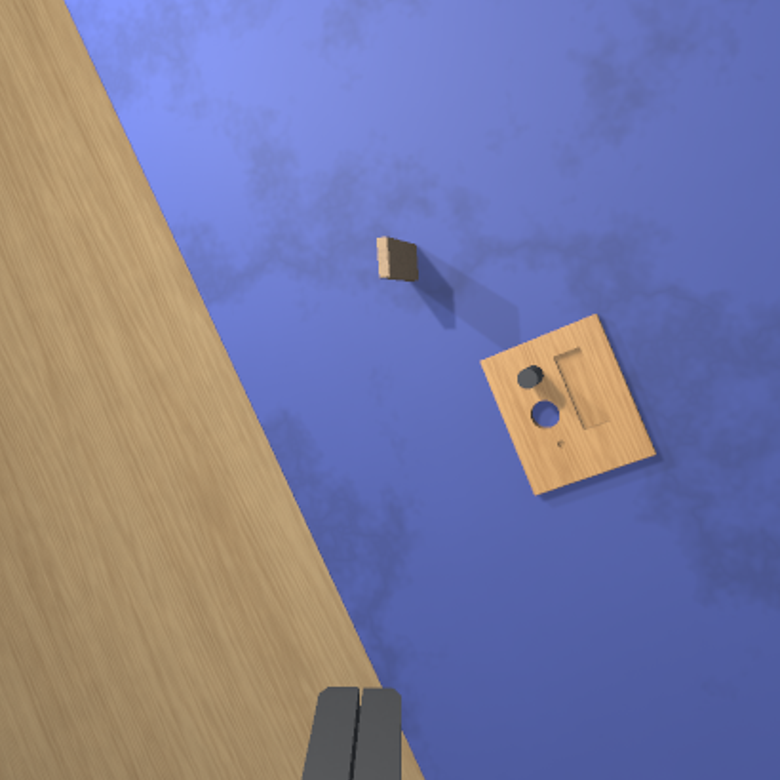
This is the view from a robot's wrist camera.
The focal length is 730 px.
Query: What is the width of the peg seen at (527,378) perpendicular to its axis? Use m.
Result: 0.013
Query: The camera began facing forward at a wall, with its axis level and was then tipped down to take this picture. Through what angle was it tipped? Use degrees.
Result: 69
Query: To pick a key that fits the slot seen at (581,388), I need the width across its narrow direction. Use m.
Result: 0.018
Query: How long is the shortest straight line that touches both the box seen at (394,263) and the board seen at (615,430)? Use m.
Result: 0.071
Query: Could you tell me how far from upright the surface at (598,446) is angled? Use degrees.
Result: 90
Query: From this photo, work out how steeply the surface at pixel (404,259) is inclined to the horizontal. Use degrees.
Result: 90
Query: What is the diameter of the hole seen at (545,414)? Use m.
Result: 0.019
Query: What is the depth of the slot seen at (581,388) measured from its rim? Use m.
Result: 0.005
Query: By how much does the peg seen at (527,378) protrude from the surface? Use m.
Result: 0.027
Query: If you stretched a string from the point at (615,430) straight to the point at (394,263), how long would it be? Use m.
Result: 0.177
